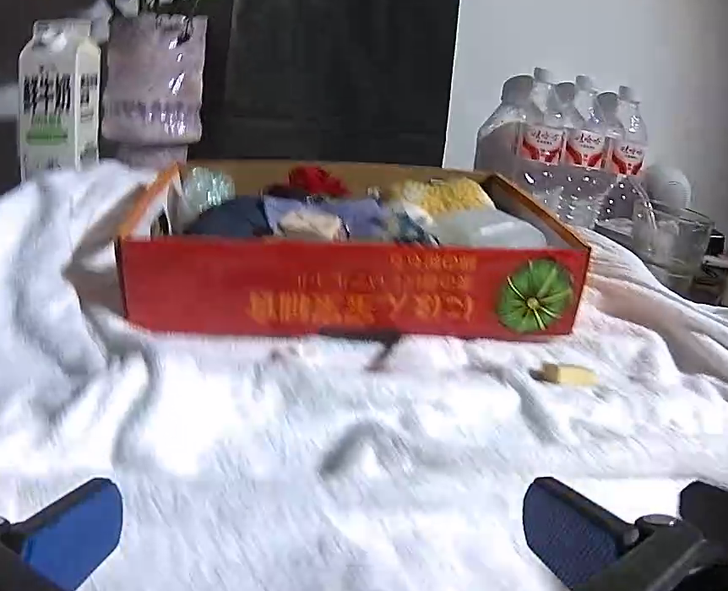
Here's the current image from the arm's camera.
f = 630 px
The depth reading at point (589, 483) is twenty-nine centimetres.
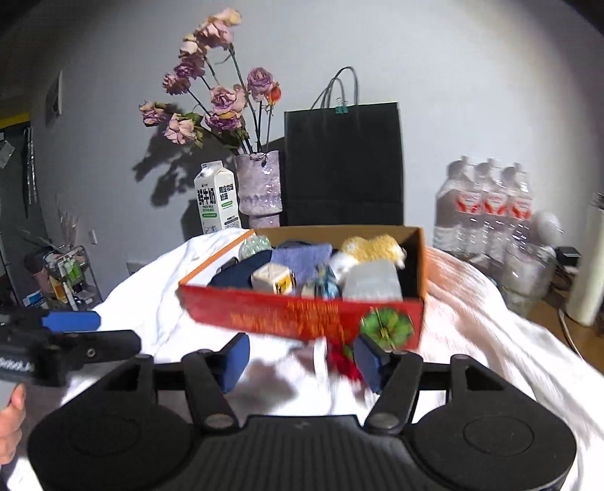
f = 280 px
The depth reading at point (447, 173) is fifty-four centimetres.
